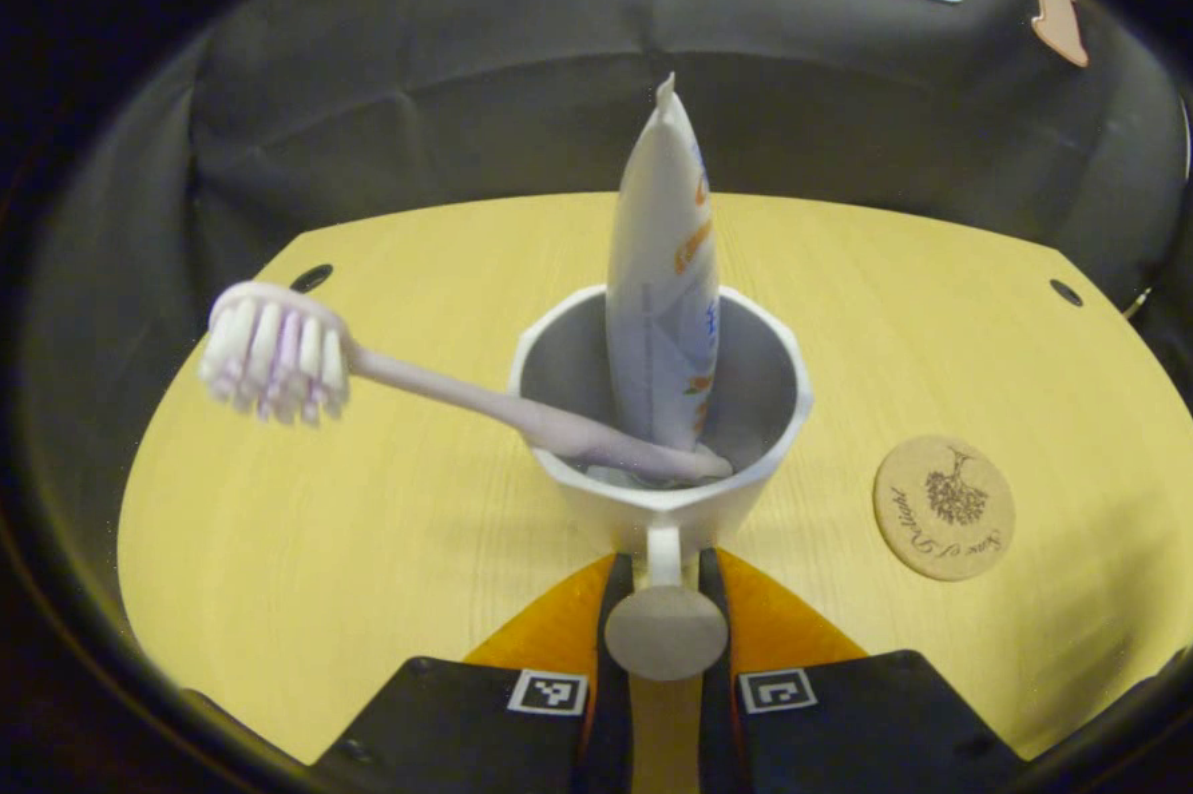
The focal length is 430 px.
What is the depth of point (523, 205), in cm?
44.7
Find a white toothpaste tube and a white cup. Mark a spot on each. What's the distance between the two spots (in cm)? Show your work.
White toothpaste tube: at (661, 278), depth ≈ 9.7 cm
White cup: at (661, 525), depth ≈ 10.5 cm
Offset in the image plane ≈ 7.0 cm
Depth offset = 10.5 - 9.7 = 0.8 cm
Total distance = √(offset in the image plane² + depth offset²) = √(7.0² + 0.8²) = 7.0 cm
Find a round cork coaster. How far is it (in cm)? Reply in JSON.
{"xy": [940, 488], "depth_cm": 18.7}
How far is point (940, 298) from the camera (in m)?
0.32
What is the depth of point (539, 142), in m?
0.43
